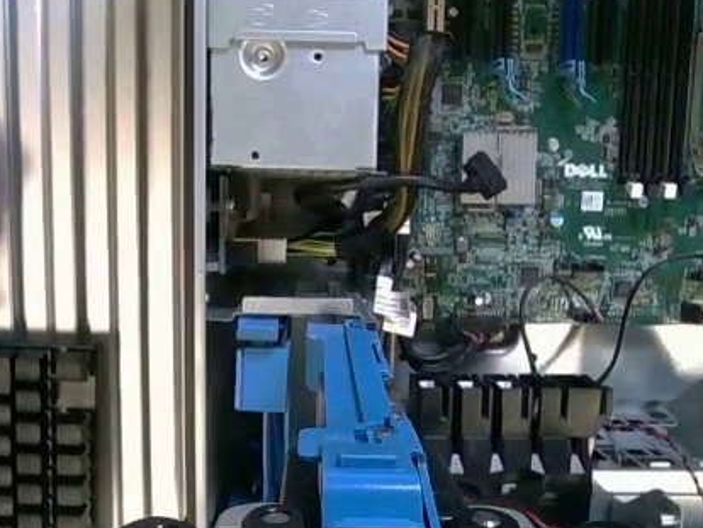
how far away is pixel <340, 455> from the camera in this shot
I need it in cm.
Approximately 12.1 cm.

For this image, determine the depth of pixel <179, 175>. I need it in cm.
Approximately 40.9 cm.

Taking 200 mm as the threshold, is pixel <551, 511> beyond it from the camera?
Yep.

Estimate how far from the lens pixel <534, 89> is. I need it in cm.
Approximately 40.6 cm.

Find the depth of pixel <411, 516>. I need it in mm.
Approximately 110 mm.

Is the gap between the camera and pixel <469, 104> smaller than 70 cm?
Yep.

